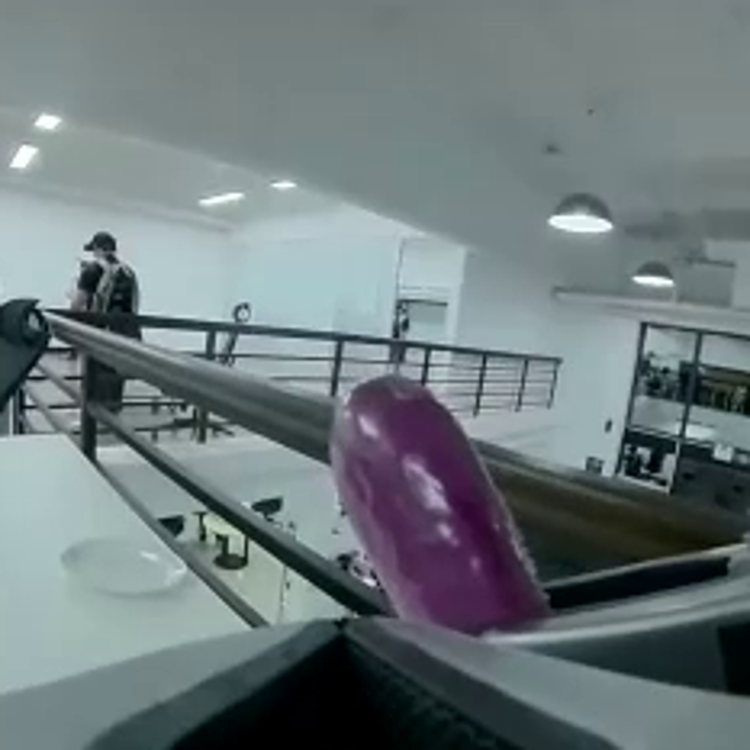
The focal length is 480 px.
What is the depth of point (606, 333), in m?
7.207
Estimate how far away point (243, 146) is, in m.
3.235
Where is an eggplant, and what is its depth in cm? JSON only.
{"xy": [436, 503], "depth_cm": 14.4}
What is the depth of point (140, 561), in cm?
62.6
